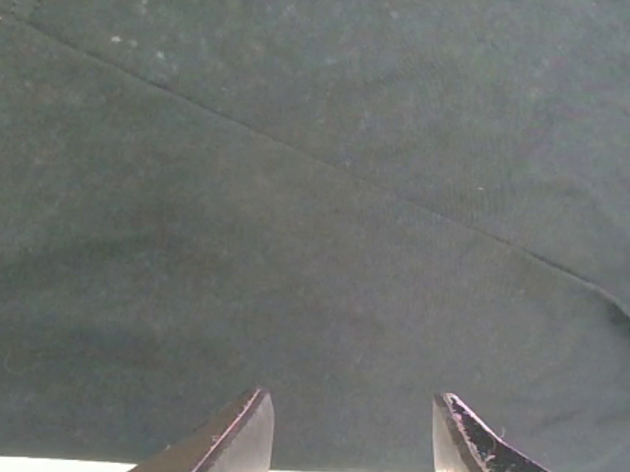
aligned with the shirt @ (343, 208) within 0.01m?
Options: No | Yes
No
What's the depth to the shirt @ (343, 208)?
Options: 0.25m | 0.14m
0.25m
